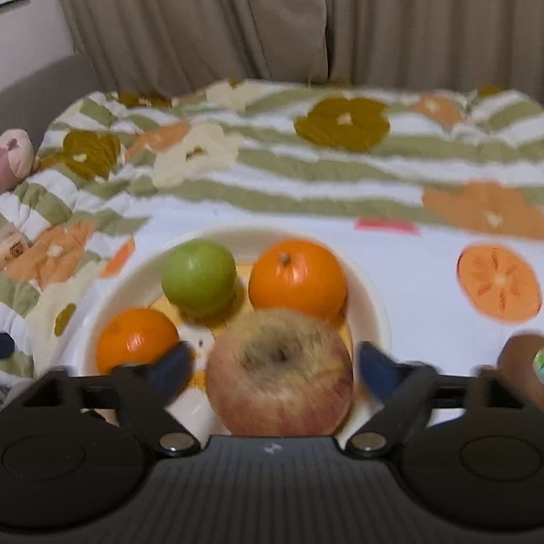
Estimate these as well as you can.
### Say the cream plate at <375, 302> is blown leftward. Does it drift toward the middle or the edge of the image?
The middle

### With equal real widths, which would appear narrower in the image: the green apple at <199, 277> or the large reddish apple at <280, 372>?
The green apple

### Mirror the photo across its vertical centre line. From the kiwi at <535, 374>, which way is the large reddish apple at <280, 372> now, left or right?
Right

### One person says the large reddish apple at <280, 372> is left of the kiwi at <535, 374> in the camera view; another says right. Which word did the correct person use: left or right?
Left

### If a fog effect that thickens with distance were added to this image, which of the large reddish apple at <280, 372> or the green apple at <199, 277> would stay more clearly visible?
The large reddish apple

